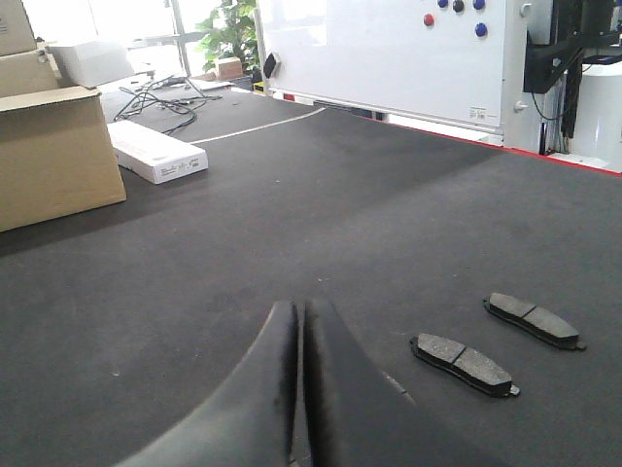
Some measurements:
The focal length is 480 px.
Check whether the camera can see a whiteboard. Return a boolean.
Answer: true
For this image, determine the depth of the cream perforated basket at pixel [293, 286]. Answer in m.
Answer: no cream perforated basket in this image
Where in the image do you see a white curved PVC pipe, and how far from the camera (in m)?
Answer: white curved PVC pipe not found
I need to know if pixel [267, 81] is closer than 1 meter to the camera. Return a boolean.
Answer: false
